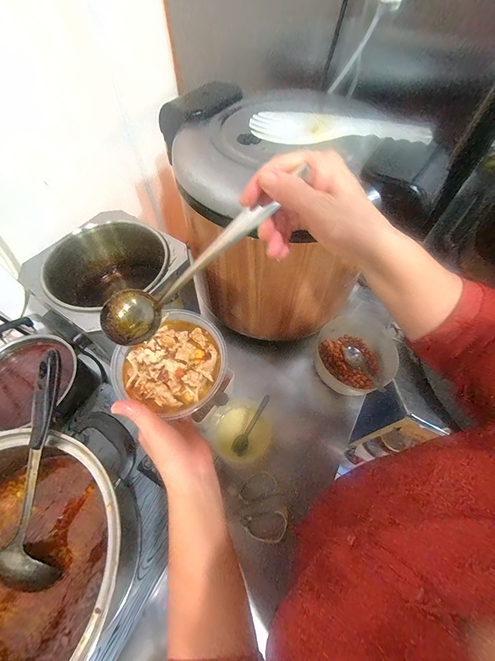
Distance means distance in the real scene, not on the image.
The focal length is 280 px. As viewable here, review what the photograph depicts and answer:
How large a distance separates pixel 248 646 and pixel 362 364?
0.481 metres

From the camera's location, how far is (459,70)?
0.569 m

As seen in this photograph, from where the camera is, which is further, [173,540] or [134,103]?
[134,103]

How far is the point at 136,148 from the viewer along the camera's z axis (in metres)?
0.665

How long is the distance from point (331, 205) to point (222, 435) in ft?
1.441

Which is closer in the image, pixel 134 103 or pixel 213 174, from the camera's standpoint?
pixel 213 174

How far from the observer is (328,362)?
59.7 cm

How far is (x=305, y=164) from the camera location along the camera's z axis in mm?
223

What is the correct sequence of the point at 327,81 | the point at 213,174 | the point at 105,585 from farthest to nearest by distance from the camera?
the point at 327,81, the point at 213,174, the point at 105,585

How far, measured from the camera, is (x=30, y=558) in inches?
13.14

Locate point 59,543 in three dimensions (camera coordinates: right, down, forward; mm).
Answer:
(-254, 287, 372)

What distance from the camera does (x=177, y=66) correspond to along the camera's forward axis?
648mm

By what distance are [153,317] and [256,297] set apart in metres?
0.207

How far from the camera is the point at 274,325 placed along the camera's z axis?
21.79 inches

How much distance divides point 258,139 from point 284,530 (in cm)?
61.7

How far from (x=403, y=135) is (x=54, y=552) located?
0.727 m

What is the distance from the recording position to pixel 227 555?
282 mm

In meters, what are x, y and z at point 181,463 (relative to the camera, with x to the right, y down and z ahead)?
(-0.071, 0.141, 0.294)

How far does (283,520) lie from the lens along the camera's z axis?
0.471 metres

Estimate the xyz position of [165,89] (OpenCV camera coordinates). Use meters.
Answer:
(-0.190, -0.557, 0.631)

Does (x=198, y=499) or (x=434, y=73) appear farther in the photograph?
(x=434, y=73)

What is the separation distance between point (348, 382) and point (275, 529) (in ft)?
0.985

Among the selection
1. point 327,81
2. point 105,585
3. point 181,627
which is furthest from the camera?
point 327,81
